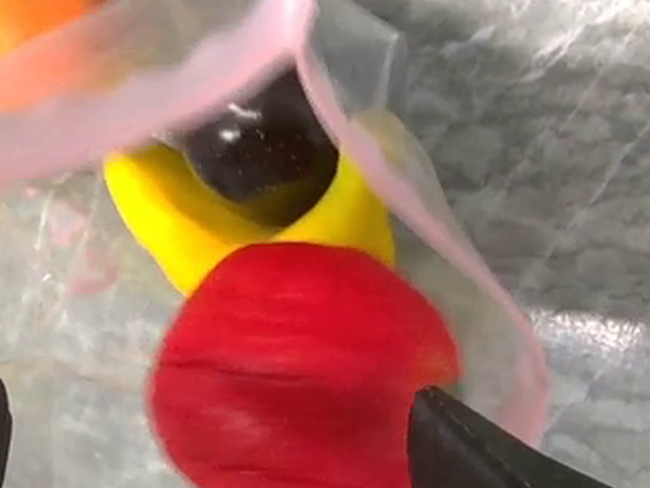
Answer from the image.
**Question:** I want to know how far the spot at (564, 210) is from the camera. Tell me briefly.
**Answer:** 25.7 centimeters.

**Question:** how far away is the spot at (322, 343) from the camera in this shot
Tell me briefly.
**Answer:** 16.0 centimeters from the camera.

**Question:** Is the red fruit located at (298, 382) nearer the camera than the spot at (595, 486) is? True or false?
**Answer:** False

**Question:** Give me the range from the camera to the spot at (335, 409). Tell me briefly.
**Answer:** About 16.0 centimeters from the camera.

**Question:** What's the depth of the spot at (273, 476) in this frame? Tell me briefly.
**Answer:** I'd say 16.3 centimeters.

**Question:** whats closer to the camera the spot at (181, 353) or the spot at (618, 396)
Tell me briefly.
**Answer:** The spot at (181, 353) is in front.

